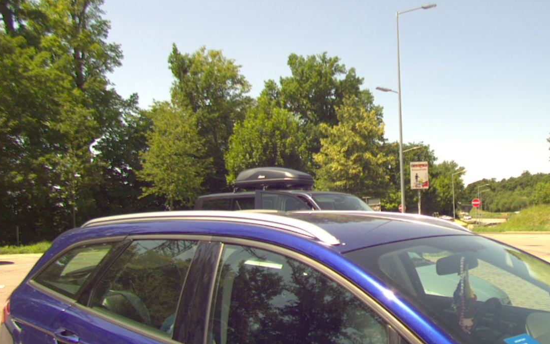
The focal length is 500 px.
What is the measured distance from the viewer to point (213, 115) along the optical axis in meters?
53.1

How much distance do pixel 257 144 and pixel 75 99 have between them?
11681 mm

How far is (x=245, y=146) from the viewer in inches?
1405

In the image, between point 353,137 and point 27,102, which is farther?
point 27,102

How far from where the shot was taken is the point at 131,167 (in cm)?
3875

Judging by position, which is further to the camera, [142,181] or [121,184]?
[121,184]

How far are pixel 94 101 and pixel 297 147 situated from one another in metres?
14.7

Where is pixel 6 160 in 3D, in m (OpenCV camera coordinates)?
(-13.80, -0.48, 27.76)

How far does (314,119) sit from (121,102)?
1265 inches

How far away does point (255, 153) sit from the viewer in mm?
37597

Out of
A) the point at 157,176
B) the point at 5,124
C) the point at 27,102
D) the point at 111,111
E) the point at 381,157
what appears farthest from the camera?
the point at 111,111

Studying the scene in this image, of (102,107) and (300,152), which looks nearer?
(300,152)

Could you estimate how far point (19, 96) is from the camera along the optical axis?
93.5 ft

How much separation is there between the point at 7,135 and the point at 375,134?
20.2 m

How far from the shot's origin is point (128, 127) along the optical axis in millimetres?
41518

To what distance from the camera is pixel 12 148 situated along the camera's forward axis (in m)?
29.2

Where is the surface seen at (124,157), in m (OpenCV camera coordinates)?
(-11.00, -0.98, 38.72)

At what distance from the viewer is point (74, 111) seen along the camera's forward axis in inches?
1242

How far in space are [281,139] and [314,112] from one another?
120 ft

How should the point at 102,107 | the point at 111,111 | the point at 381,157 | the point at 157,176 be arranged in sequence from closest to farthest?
1. the point at 381,157
2. the point at 157,176
3. the point at 102,107
4. the point at 111,111

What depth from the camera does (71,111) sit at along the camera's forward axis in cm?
3167

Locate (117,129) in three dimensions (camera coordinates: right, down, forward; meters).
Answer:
(-12.07, -3.16, 40.94)

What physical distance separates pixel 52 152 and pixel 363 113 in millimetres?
19723
